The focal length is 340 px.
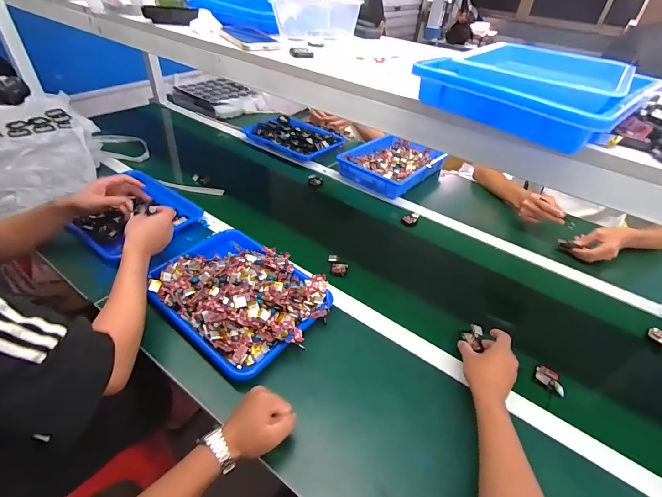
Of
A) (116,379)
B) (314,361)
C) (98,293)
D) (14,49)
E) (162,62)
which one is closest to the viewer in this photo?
(116,379)

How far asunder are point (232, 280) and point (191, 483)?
0.313 m

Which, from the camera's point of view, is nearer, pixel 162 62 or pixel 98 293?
pixel 98 293

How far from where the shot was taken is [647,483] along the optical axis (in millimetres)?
498

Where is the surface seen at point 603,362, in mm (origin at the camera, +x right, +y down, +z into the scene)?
(718, 300, 903)

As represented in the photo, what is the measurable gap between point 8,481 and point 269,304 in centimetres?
53.0

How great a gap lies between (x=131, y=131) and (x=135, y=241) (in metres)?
1.105

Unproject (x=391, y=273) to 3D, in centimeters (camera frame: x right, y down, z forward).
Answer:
(24.8, 10.5, 141.4)

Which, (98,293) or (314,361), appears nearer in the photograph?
(314,361)

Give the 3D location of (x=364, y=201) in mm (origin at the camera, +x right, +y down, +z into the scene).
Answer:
(103, -143, 1044)

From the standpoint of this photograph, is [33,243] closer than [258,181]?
Yes

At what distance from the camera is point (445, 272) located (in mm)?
1361

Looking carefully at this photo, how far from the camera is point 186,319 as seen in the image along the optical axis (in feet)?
2.045

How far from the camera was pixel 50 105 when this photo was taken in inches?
42.55

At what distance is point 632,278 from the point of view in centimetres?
92.0

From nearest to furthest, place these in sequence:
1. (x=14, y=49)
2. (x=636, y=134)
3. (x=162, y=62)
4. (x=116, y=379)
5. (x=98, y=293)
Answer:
(x=636, y=134)
(x=116, y=379)
(x=98, y=293)
(x=14, y=49)
(x=162, y=62)

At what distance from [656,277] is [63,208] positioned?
1448 mm

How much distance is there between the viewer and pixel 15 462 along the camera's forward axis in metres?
0.584

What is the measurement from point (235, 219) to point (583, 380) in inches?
45.93

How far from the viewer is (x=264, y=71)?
2.010 ft

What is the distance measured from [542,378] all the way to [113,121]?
1.687 metres

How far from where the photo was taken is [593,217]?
112.4 centimetres

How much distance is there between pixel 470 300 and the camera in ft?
4.385
